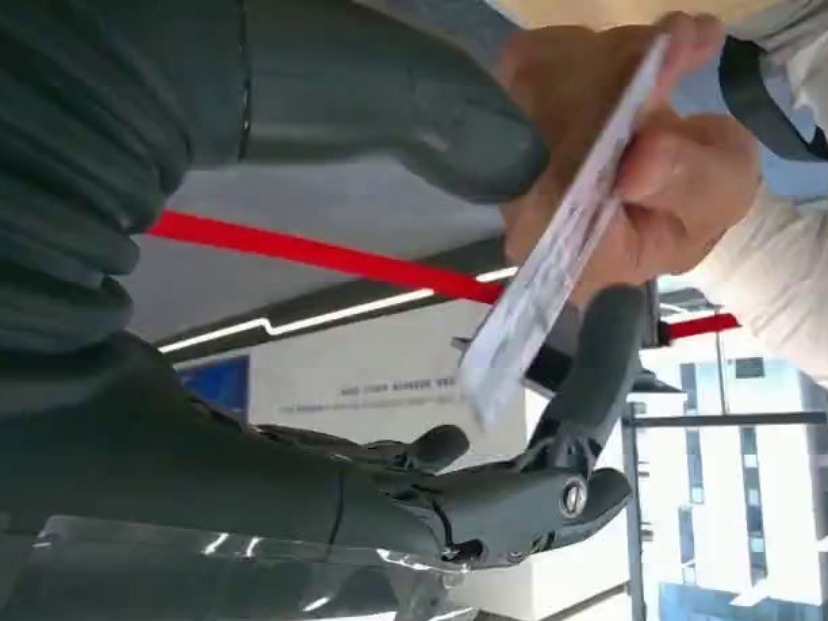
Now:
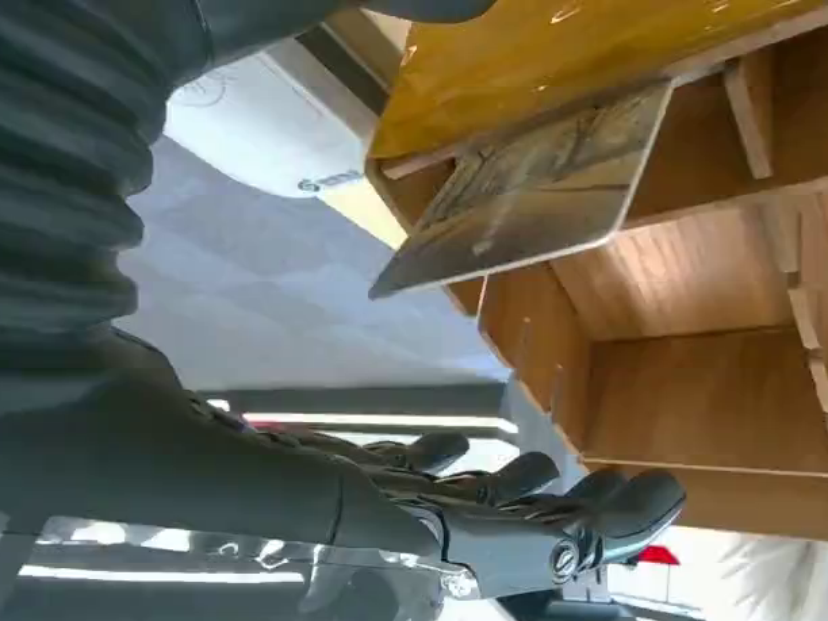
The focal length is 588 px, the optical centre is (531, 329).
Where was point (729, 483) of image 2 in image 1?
out of view
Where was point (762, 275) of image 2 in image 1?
out of view
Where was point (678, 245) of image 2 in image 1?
out of view
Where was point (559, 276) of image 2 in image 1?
out of view
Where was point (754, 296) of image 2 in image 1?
out of view
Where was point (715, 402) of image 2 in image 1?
out of view
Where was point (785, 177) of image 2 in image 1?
out of view
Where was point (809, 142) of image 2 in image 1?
out of view
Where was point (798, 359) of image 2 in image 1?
out of view
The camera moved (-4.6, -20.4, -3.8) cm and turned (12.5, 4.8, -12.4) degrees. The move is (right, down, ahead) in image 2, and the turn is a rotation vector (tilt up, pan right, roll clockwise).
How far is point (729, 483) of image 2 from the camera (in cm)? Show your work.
Match in image 1: out of view, so can't triangulate
Depth by eye: about 23.1 cm
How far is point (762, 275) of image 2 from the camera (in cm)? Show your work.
Match in image 1: out of view, so can't triangulate
Depth by eye: about 20.6 cm
